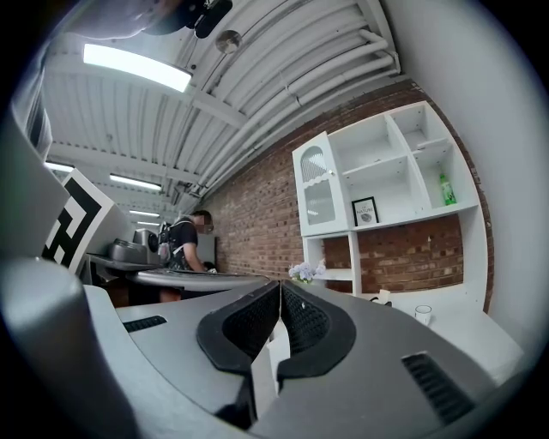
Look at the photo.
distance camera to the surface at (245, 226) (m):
1.76
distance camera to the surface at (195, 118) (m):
1.36
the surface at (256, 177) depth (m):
1.74
